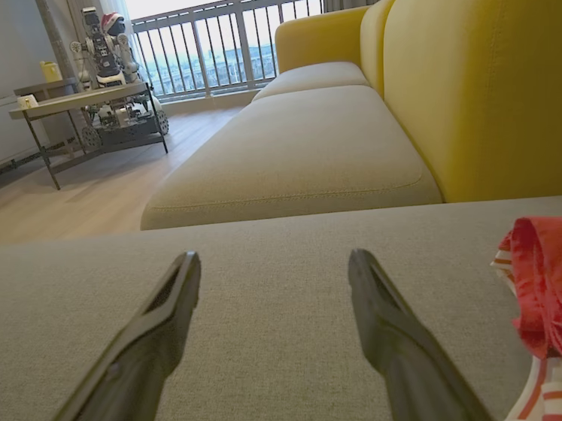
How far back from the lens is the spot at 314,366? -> 0.25 m
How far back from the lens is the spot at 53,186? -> 2.10 m
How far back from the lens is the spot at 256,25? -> 3.30 m
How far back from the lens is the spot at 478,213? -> 0.40 m
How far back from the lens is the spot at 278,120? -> 1.06 m
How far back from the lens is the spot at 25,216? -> 1.73 m
